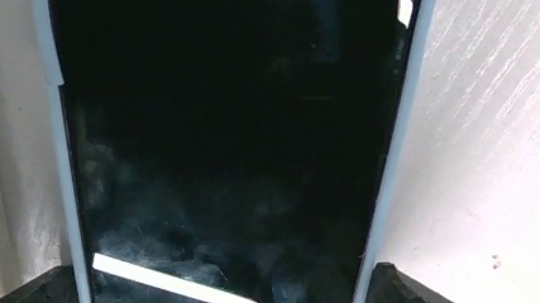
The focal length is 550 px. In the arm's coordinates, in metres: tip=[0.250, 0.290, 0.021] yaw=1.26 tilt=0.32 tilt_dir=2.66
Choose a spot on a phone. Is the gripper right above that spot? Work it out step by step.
Phone: pixel (234, 11)
Going straight down, the gripper lands at: (225, 274)
Error right in the image ≈ 0.003 m
Error up in the image ≈ 0.070 m
Image right, in the arm's axes = (cos(yaw), sin(yaw)) = (cos(1.26), sin(1.26)) = (0.306, 0.952)
Image up, in the arm's axes = (-sin(yaw), cos(yaw)) = (-0.952, 0.306)
Move = error right × image right + error up × image up = 0.003 × (0.306, 0.952) + 0.070 × (-0.952, 0.306) = (-0.066, 0.024) m
New position = tip + move = (0.250, 0.290) + (-0.066, 0.024) = (0.184, 0.314) m
Length of the move = √((-0.066)² + 0.024²) = 0.070 m
Lined up (within 0.02 m)? 0.070 ≥ 0.02, so no
